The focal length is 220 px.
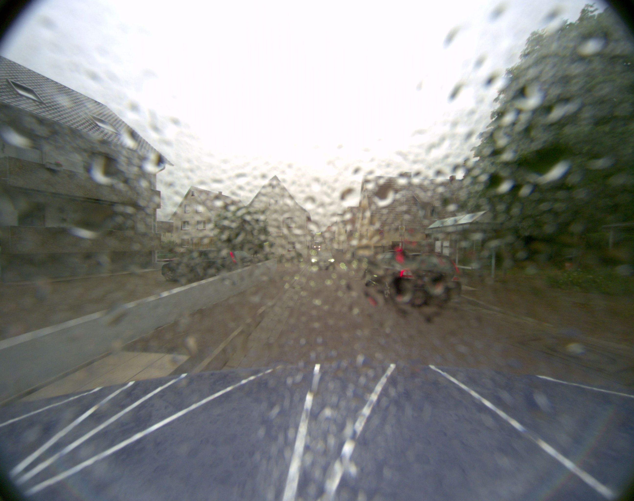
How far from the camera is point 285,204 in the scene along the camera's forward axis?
26.2 metres

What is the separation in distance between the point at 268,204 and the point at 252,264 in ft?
57.7

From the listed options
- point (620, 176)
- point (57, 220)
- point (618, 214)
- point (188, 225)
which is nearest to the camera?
point (620, 176)

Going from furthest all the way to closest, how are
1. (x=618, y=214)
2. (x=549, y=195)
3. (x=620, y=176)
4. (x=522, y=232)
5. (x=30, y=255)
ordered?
(x=522, y=232), (x=618, y=214), (x=30, y=255), (x=549, y=195), (x=620, y=176)

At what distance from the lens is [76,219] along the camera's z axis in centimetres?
1195

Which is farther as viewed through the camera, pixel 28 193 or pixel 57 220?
pixel 57 220

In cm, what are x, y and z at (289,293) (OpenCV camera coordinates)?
(-106, 149, 821)

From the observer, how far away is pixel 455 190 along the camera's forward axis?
26.7 meters

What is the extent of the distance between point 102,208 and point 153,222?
2637 mm

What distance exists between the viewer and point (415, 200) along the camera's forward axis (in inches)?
1009

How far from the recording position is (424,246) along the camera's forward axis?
21053 millimetres

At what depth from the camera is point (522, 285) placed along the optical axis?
9.02m

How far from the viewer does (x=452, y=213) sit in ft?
82.1

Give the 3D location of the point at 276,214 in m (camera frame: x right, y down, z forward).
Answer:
(-4.89, -4.57, 26.27)

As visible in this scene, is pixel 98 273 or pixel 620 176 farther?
pixel 98 273

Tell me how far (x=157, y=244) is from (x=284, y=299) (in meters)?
12.0

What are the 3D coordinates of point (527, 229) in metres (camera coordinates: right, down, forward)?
(19.10, -2.16, 20.32)

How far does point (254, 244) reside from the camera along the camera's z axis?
11.8 meters

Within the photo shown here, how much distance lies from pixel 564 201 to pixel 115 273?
71.6ft

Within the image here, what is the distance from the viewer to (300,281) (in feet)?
36.7

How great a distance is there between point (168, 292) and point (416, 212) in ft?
78.7

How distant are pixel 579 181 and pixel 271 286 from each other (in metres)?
10.6
